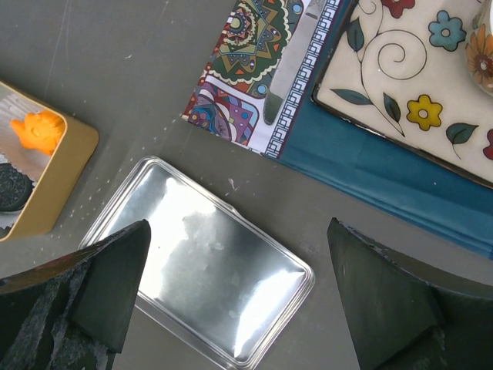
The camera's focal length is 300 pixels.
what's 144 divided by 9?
144 divided by 9 is 16.

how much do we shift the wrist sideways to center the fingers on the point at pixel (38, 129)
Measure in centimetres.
The side offset from the fingertips to the point at pixel (38, 129) works out to 17.2cm to the left.

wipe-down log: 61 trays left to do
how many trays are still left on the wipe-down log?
There are 61 trays left to do.

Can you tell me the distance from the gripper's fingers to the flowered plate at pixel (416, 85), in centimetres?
Distance from the fingertips to the flowered plate at pixel (416, 85): 23.3cm.

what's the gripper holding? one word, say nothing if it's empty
Nothing

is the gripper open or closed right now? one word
Open

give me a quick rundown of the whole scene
A shiny rectangular metal tray or lid lies on a scuffed grey surface, between two dark gripper fingers. At the upper right, a cream flower-patterned plate or tray and a knife sit on a teal cloth with a colourful patterned border. On the left edge is a tan container with a bright orange item and something dark inside.

